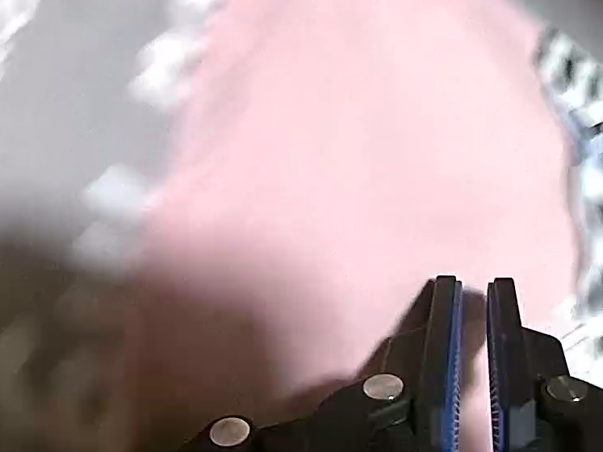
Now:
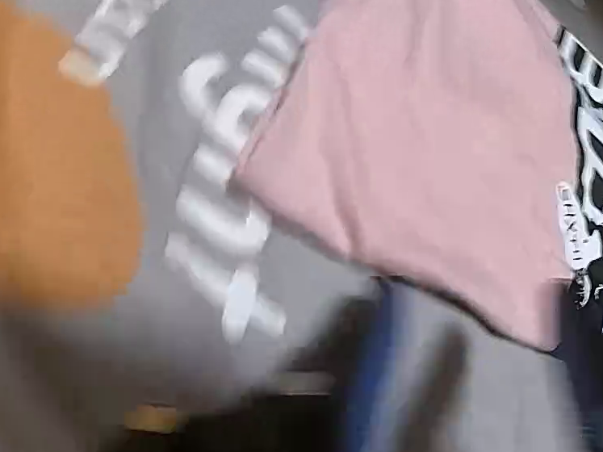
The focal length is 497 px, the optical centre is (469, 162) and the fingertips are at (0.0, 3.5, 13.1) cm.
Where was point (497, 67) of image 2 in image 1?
[459, 151]
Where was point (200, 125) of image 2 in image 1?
[32, 438]
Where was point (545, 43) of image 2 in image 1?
[521, 74]
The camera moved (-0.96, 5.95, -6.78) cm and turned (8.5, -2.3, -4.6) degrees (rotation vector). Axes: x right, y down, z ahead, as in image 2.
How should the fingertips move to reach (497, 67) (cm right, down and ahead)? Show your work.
Match in image 1: (459, 151)
Lens distortion: small
Without the rotation = (459, 151) rotated by (-8.5, 2.3, 4.6) degrees = (477, 225)
Disparity in y = 225 − 67 = 158 px
Pixels from centre = 225 − 162 = 63 px
Depth = (focal length × move down − pixels from centre × move ahead) / disparity = (497 × 5.95 − 63 × (-6.78)) / 158 = (2957.15 − (-427.14)) / 158 = 3384.29 / 158 = 21.4 cm
Right of the camera = (x − centre x) × depth / focal length = (497 − 469) × 21.4 / 497 = 1.2 cm
Down from the camera = (y − centre y) × depth / focal length = (67 − 162) × 21.4 / 497 = -4.1 cm
From the fingertips = (right, down, depth) − fingertips = (1.2, -4.1, 21.4) − (0.0, 3.5, 13.1) = (1.2, -7.6, 8.3) cm
Between the fingers? no
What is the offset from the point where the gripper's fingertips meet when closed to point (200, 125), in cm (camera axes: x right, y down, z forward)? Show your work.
Match in image 1: (32, 438)
Lens distortion: too large to triangulate
Depth ≈ 11.1 cm
Right of the camera ≈ -6.7 cm
Down from the camera ≈ -0.9 cm
From the fingertips = (right, down, depth) − fingertips = (-6.7, -0.9, 11.1) − (0.0, 3.5, 13.1) = (-6.7, -4.4, -2.0) cm
Between the fingers? no
